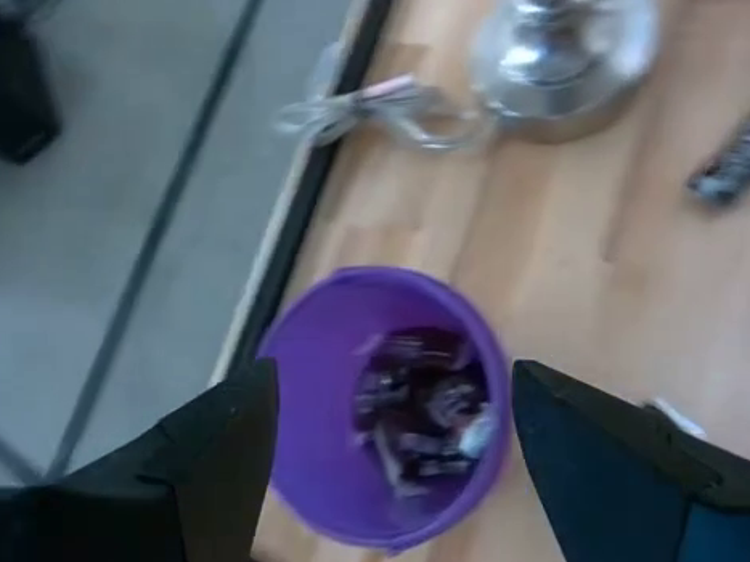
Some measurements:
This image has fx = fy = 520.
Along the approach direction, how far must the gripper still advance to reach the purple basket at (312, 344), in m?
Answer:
I'd say 0.214 metres.
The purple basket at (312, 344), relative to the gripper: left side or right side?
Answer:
I'd say left.
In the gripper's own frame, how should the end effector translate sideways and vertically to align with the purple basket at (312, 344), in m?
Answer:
You'd move 0.036 metres to the left and 0.095 metres down.
